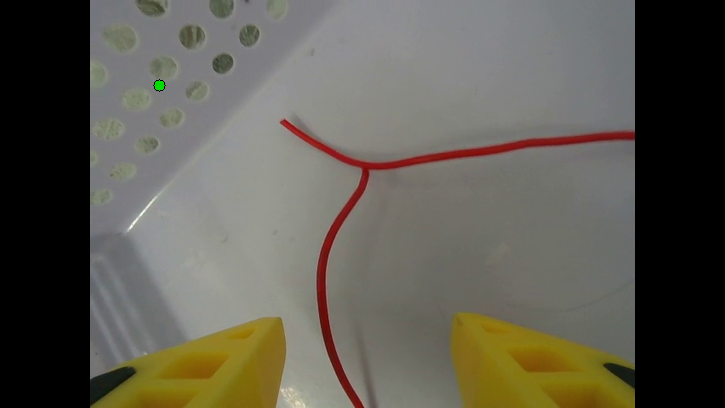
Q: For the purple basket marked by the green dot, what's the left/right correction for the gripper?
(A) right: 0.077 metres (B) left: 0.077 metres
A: (B) left: 0.077 metres
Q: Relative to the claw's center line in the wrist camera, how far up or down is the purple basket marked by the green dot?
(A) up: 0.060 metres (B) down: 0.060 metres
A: (A) up: 0.060 metres
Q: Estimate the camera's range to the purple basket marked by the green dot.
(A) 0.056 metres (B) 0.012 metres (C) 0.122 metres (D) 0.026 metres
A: (C) 0.122 metres
